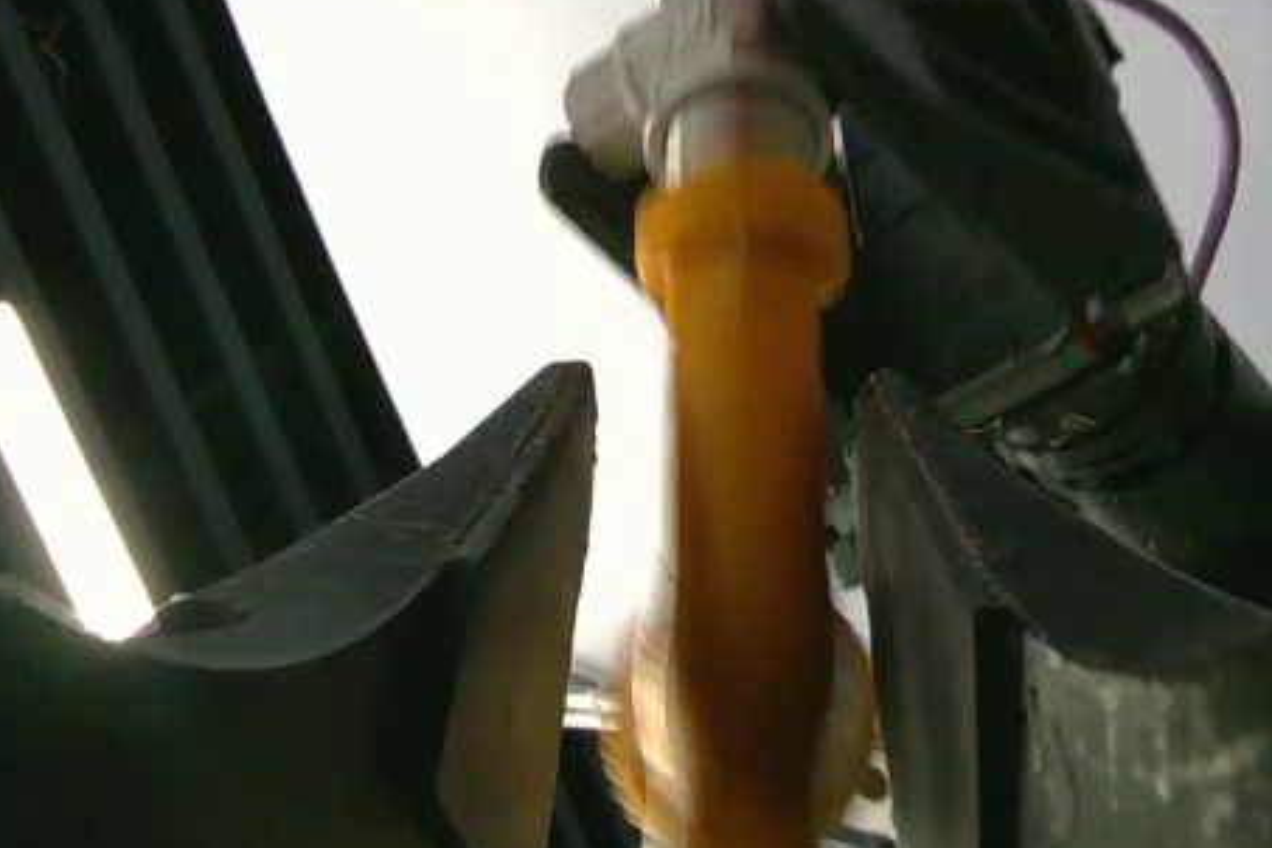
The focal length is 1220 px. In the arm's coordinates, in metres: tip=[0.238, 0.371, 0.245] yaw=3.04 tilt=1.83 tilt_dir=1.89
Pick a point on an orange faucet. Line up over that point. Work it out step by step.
Orange faucet: pixel (748, 290)
Going straight down, the gripper lands at: (811, 389)
Gap right in the image ≈ -0.008 m
Gap up in the image ≈ -0.011 m (measured parallel to the ground, though from here the point appears above the landing spot)
Image right, in the arm's axes = (cos(yaw), sin(yaw)) = (cos(3.04), sin(3.04)) = (-0.995, 0.101)
Image up, in the arm's axes = (-sin(yaw), cos(yaw)) = (-0.101, -0.995)
Move = gap right · image right + gap up · image up = -0.008 · (-0.995, 0.101) + (-0.011) · (-0.101, -0.995) = (0.009, 0.010) m
Goal = tip + move = (0.238, 0.371) + (0.009, 0.010) = (0.247, 0.381) m
Distance to move = √(0.009² + 0.010²) = 0.013 m
Lined up to begin with (within 0.02 m)? 0.013 < 0.02, so yes
